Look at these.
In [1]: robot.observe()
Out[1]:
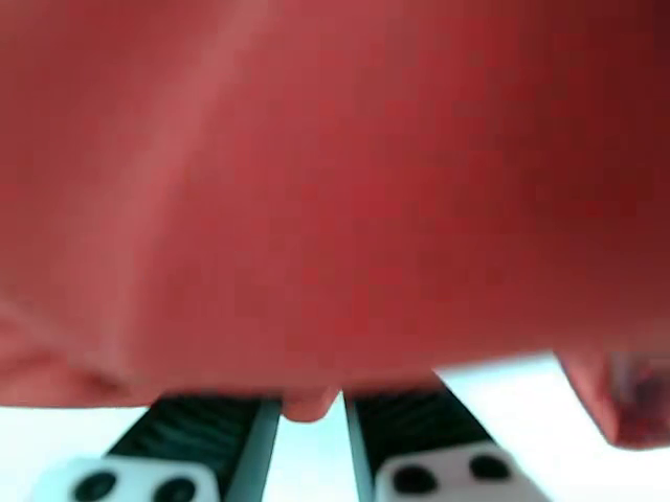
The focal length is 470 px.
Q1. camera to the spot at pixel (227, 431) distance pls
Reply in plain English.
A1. The scene depth at the spot at pixel (227, 431) is 8.7 cm.

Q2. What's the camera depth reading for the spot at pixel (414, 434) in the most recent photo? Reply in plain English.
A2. The depth of the spot at pixel (414, 434) in the most recent photo is 8.6 cm.

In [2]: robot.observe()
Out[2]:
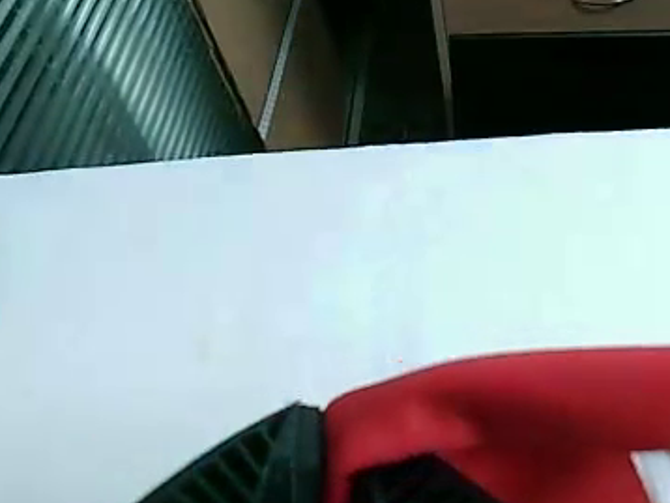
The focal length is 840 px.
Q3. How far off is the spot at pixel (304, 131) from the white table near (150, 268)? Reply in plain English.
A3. The straight-line distance between the white table near (150, 268) and the spot at pixel (304, 131) is 123.9 cm.

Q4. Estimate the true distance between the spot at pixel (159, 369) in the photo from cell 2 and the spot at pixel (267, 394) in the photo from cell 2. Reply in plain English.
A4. The real-world distance between the spot at pixel (159, 369) in the photo from cell 2 and the spot at pixel (267, 394) in the photo from cell 2 is approximately 7.7 cm.

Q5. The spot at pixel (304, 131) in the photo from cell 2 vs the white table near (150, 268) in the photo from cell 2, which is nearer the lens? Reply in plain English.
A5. Between the spot at pixel (304, 131) in the photo from cell 2 and the white table near (150, 268) in the photo from cell 2, the one closer to the camera is the white table near (150, 268) in the photo from cell 2.

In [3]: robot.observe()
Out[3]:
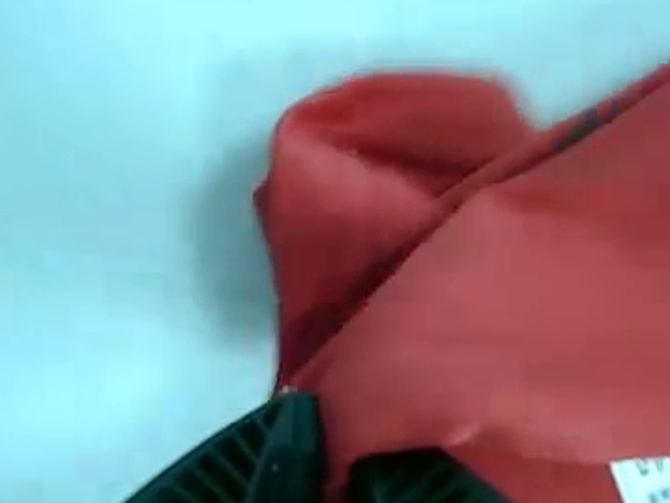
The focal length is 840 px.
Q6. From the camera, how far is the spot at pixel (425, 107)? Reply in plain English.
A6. From where the picture was taken, the spot at pixel (425, 107) is about 15.5 cm away.

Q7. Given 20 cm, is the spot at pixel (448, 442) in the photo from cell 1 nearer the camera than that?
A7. Yes

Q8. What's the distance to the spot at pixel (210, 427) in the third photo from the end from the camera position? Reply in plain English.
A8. From where the picture was taken, the spot at pixel (210, 427) in the third photo from the end is about 8.8 cm away.

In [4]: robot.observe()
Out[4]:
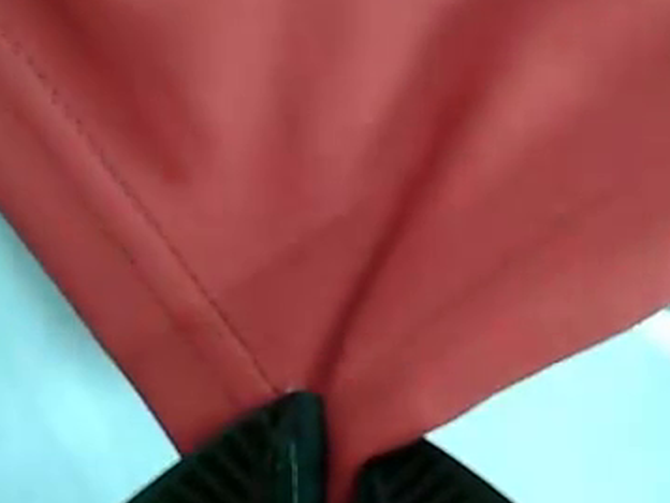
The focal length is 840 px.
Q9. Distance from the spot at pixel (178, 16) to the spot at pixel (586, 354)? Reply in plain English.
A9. Taking depth into account, the spot at pixel (586, 354) and the spot at pixel (178, 16) are 9.8 cm apart.

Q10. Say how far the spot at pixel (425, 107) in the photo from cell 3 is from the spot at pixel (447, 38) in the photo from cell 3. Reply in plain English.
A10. The distance of the spot at pixel (425, 107) in the photo from cell 3 from the spot at pixel (447, 38) in the photo from cell 3 is about 1.8 cm.

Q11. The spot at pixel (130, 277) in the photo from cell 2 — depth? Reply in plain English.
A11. The spot at pixel (130, 277) in the photo from cell 2 lies at roughly 59.0 cm from the camera.

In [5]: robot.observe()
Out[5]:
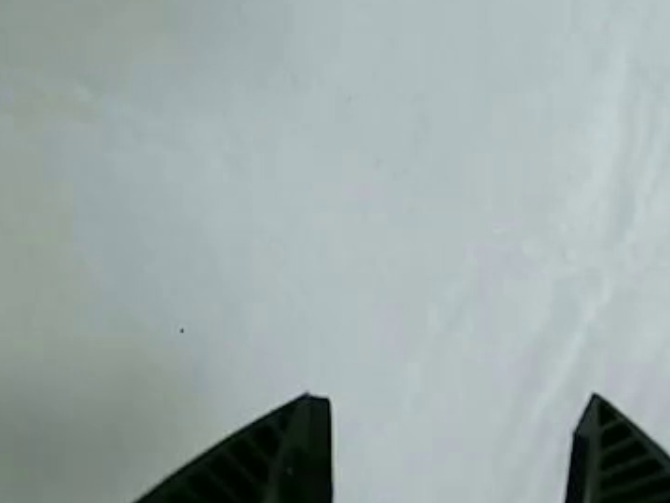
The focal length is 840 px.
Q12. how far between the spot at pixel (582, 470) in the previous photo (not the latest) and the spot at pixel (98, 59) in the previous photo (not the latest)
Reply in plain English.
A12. As the crow flies, the spot at pixel (582, 470) in the previous photo (not the latest) to the spot at pixel (98, 59) in the previous photo (not the latest) is 12.4 cm.

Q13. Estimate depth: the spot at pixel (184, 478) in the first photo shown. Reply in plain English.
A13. The camera is separated from the spot at pixel (184, 478) in the first photo shown by 7.3 cm.

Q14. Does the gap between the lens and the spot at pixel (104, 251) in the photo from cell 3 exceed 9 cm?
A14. Yes

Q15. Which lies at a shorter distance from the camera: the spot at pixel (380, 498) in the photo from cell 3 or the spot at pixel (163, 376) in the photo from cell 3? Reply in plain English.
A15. Depth-wise, of the spot at pixel (380, 498) in the photo from cell 3 and the spot at pixel (163, 376) in the photo from cell 3, the nearer is the spot at pixel (380, 498) in the photo from cell 3.

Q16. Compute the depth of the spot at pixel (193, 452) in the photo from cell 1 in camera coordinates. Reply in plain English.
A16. The estimated depth of the spot at pixel (193, 452) in the photo from cell 1 from the camera is 8.1 cm.

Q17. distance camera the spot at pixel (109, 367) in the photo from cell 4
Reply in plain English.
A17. The scene depth at the spot at pixel (109, 367) in the photo from cell 4 is 16.6 cm.

